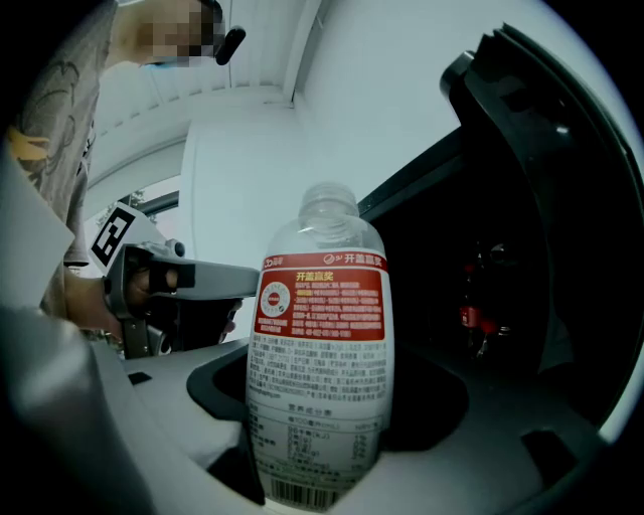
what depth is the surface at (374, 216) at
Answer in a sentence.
The camera sees the surface at (374, 216) at a depth of 0.182 metres.
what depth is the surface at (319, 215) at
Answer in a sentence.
The camera sees the surface at (319, 215) at a depth of 0.100 metres.
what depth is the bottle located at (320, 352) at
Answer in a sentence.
The camera sees the bottle located at (320, 352) at a depth of 0.063 metres.
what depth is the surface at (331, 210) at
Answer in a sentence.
The camera sees the surface at (331, 210) at a depth of 0.104 metres.
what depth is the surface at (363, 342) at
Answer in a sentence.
The camera sees the surface at (363, 342) at a depth of 0.059 metres.
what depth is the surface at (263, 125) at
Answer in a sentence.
The camera sees the surface at (263, 125) at a depth of 0.988 metres.
